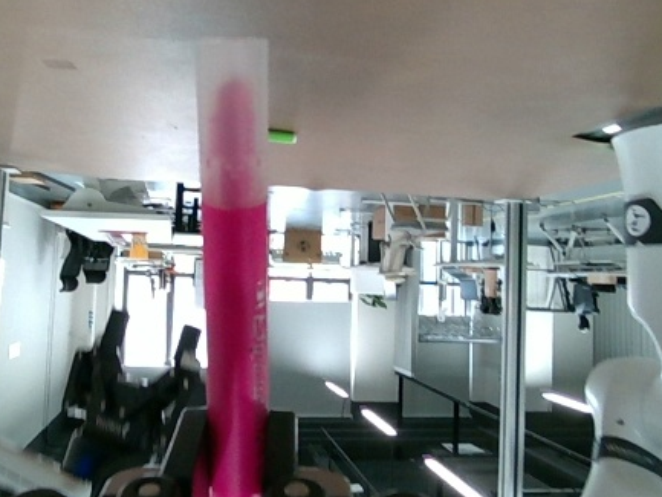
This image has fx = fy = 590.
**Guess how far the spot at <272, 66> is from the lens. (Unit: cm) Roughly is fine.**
59

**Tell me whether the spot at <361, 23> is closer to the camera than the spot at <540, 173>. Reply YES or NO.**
YES.

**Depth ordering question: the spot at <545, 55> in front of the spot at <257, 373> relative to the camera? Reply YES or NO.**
NO.

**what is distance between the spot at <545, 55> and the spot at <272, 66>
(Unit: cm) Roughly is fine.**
25

